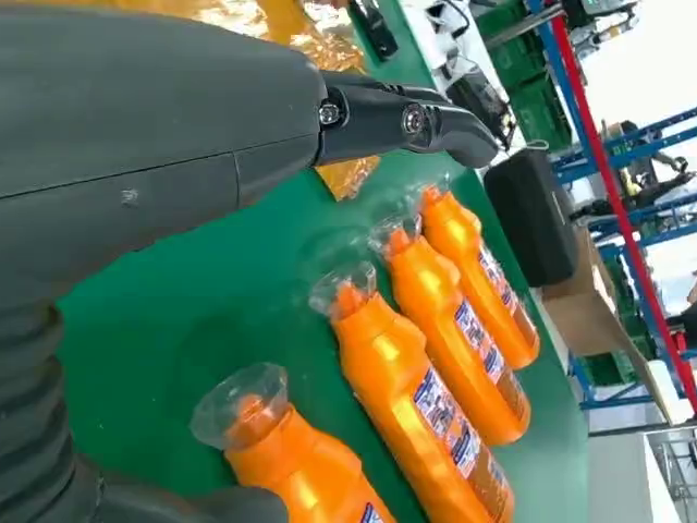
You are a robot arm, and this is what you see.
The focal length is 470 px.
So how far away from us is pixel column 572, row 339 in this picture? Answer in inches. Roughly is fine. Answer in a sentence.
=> Along the camera's viewing axis, pixel column 572, row 339 is 37 inches out.
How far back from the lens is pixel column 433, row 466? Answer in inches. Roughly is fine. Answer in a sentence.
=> The distance from the camera to pixel column 433, row 466 is 15 inches.
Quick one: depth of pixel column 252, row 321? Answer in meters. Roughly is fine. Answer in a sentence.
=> From the viewpoint of this photo, pixel column 252, row 321 is 0.35 meters away.
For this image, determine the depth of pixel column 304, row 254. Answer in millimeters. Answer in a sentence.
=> Seen from the camera, pixel column 304, row 254 lies at a depth of 415 millimeters.
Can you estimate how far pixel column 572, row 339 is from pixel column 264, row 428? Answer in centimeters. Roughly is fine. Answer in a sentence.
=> Pixel column 572, row 339 lies at a distance from pixel column 264, row 428 of about 85 centimeters.
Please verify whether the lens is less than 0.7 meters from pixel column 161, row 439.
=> yes
